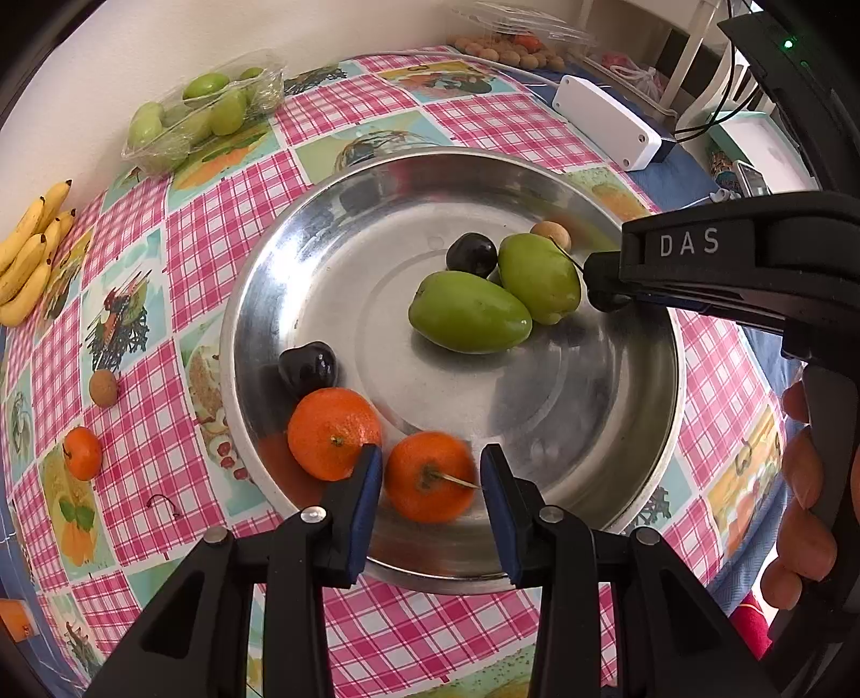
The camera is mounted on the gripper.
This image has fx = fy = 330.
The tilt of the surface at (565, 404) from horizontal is 1°.
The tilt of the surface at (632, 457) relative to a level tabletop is 65°.
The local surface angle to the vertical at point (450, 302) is 77°.
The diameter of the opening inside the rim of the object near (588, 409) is 8.6 inches.
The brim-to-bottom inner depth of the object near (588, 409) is 1.2 inches.
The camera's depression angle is 71°.
